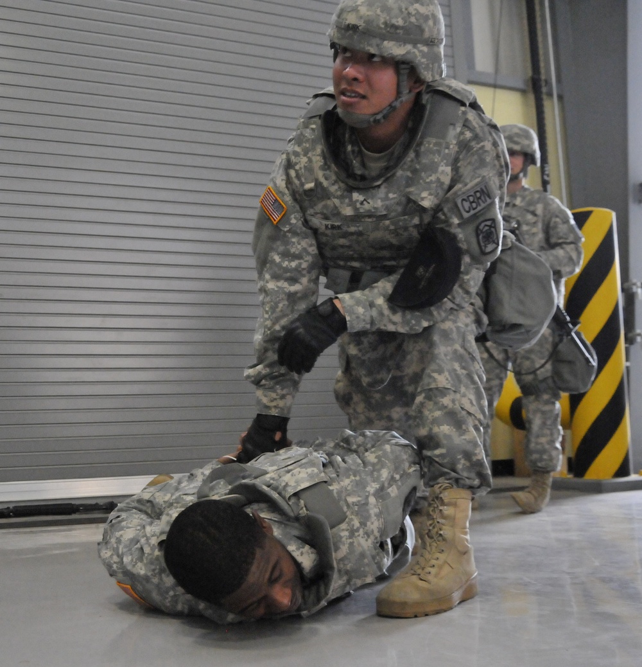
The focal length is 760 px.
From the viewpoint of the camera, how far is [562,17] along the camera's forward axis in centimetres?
519

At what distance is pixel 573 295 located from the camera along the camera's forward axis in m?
4.15

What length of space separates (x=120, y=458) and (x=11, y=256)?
3.70 ft

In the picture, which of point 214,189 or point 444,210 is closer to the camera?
point 444,210

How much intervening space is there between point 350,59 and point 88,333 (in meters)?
2.40

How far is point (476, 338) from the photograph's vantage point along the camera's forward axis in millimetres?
2533

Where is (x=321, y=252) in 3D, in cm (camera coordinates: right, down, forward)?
(0, -22, 210)

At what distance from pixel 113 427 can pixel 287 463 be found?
8.01 ft

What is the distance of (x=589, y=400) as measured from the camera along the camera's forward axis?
4.06 meters

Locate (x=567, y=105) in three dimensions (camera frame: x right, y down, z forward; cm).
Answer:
(168, -156, 517)

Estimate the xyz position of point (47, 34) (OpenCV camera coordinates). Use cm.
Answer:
(-139, -151, 384)

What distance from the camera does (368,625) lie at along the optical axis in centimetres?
151

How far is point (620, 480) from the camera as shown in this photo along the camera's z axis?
3873mm

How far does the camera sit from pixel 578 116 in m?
5.17

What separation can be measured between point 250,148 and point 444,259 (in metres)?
2.74

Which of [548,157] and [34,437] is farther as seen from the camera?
[548,157]

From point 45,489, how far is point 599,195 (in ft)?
12.5

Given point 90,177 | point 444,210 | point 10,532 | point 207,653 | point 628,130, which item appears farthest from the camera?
point 628,130

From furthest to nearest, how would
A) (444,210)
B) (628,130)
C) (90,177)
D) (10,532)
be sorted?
(628,130), (90,177), (10,532), (444,210)

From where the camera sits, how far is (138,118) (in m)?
4.03

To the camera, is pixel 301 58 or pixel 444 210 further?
pixel 301 58

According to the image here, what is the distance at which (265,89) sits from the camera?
14.3ft

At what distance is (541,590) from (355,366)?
762 millimetres
